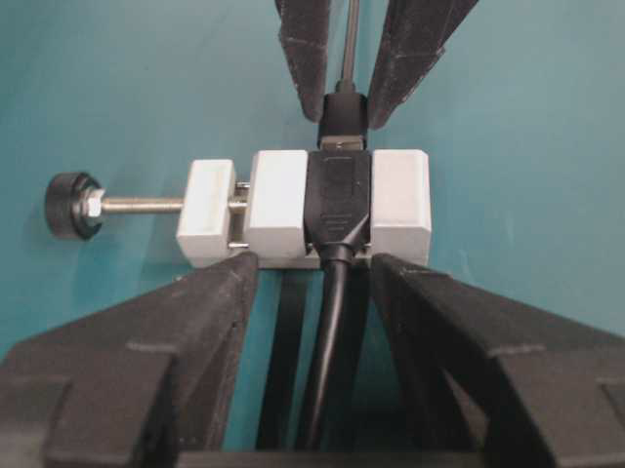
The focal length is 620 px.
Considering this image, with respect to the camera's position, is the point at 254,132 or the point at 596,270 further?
the point at 254,132

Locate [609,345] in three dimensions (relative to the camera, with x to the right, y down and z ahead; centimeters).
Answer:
(4.0, 1.5, 8.0)

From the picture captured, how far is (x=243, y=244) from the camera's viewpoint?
166 millimetres

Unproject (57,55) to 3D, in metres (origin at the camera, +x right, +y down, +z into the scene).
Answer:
(-0.093, -0.066, 0.234)

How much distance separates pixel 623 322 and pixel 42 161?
0.592ft

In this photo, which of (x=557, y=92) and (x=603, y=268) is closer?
(x=603, y=268)

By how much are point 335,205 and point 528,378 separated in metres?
0.086

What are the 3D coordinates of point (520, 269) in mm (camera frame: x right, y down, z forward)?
(59, 10, 167)

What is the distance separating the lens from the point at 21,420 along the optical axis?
0.215 ft

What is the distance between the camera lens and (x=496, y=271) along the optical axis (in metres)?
0.167

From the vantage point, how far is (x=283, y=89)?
21.2 cm

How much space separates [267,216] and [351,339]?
38 millimetres

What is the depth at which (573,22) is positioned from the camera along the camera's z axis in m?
0.216

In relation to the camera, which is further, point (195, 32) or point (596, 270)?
point (195, 32)

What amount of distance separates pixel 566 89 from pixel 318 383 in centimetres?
12.9

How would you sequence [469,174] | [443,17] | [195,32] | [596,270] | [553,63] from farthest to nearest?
1. [195,32]
2. [553,63]
3. [469,174]
4. [596,270]
5. [443,17]

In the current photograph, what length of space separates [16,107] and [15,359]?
0.169 meters

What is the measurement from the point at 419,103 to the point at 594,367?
0.140m

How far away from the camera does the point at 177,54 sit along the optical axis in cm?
22.7

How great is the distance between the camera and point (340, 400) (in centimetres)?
15.2

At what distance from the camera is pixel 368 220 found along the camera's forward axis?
151 millimetres

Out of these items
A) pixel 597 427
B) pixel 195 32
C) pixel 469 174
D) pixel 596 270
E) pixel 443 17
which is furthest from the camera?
pixel 195 32

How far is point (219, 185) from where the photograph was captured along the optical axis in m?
0.168
